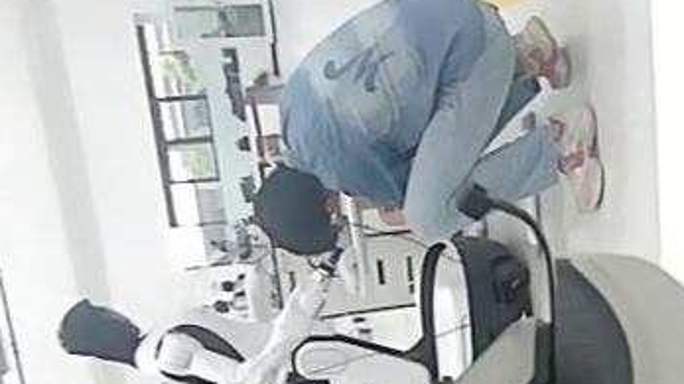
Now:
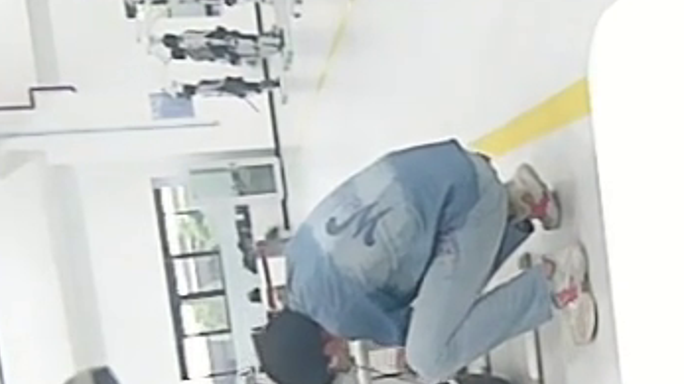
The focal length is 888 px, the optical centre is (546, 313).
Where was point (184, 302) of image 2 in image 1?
[171, 147]
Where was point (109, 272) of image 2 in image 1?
[92, 112]
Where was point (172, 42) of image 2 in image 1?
out of view
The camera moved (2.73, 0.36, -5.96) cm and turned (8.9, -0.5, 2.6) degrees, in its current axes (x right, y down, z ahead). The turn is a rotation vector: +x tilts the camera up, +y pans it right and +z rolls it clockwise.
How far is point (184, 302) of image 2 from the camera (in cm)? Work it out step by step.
In image 1: (171, 147)
Lens distortion: small
With the camera's turn undone = (171, 147) rotated by (-8.9, 0.5, -2.6) degrees = (182, 304)
Parallax in x = 182 - 184 = -2 px, too small to triangulate
Estimated depth: about 639.6 cm
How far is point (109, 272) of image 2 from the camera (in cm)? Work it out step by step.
In image 1: (92, 112)
Lens distortion: small
With the camera's turn undone = (92, 112) rotated by (-8.9, 0.5, -2.6) degrees = (106, 274)
Parallax in x = 106 - 109 = -3 px, too small to triangulate
Estimated depth: about 644.9 cm
